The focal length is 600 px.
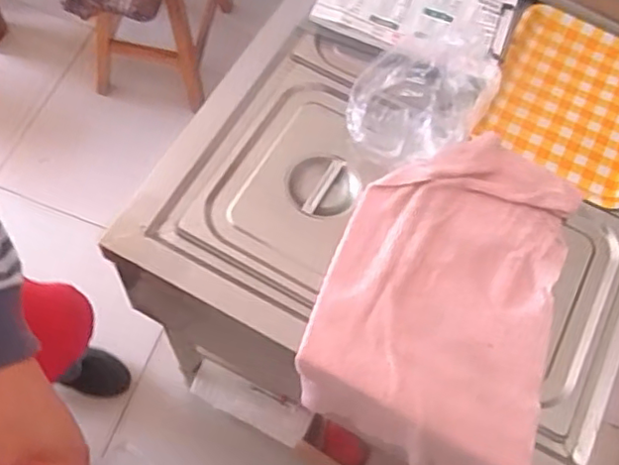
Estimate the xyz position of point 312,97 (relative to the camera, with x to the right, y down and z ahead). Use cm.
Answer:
(0.3, -19.1, 88.7)

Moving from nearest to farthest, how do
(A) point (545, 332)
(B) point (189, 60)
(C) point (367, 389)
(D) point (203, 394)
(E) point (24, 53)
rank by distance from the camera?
(C) point (367, 389), (A) point (545, 332), (D) point (203, 394), (B) point (189, 60), (E) point (24, 53)

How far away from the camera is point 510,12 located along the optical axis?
100.7 centimetres

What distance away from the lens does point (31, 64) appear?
183.7cm

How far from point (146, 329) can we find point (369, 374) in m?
0.877

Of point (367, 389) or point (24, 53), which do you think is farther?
point (24, 53)

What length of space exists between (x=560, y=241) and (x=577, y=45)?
37.4 centimetres

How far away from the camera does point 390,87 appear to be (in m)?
0.866

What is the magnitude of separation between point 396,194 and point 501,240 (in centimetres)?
15.0

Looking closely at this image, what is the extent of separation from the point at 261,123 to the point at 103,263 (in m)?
0.852

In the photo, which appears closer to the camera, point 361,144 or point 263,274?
point 263,274

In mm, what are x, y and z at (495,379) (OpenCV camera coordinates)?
(220, 175, 719)

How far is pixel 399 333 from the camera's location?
2.386 feet

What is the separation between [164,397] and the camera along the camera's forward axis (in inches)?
55.27

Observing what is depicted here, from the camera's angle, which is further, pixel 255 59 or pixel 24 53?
pixel 24 53

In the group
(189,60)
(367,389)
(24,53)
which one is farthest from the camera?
(24,53)

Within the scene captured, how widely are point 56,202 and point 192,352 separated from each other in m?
0.640

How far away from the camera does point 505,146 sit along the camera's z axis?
88.8cm

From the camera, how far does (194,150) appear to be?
82.3 centimetres

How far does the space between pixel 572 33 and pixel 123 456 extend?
4.075 feet

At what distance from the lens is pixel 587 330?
2.535ft

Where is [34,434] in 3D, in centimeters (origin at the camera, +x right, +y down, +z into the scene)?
(-18.0, 13.2, 37.4)

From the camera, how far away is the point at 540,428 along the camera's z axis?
698 millimetres
